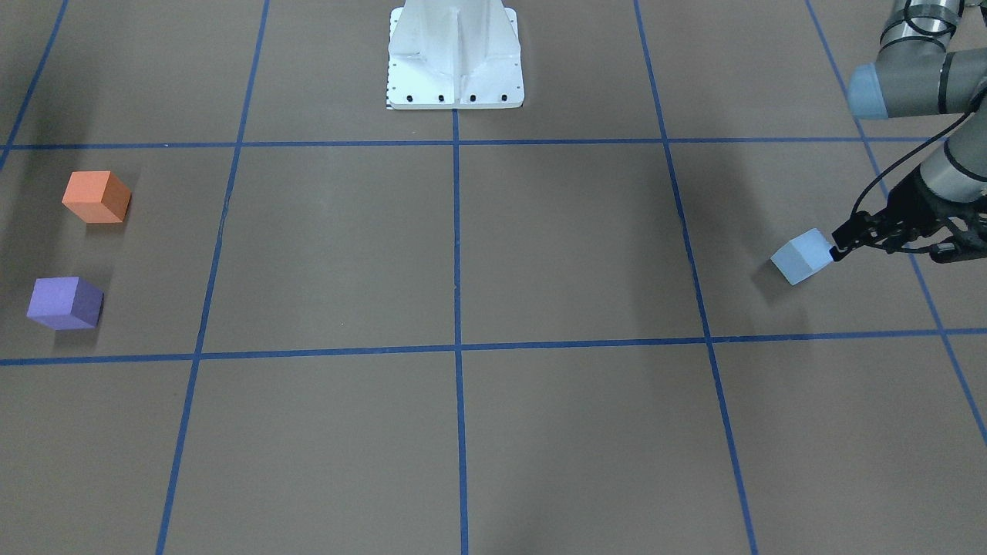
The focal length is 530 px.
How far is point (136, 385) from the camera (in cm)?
78.4
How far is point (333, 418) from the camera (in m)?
0.782
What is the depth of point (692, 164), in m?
1.008
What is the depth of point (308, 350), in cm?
82.2
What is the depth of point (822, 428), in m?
0.811
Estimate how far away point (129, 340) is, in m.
0.814
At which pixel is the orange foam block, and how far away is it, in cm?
(96, 196), 84.4 cm
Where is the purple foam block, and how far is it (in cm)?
(62, 304), 77.2 cm
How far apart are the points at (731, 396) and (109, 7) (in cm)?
139.6
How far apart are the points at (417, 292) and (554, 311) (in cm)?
22.7
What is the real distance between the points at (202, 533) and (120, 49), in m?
0.939
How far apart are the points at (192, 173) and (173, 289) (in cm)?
22.8
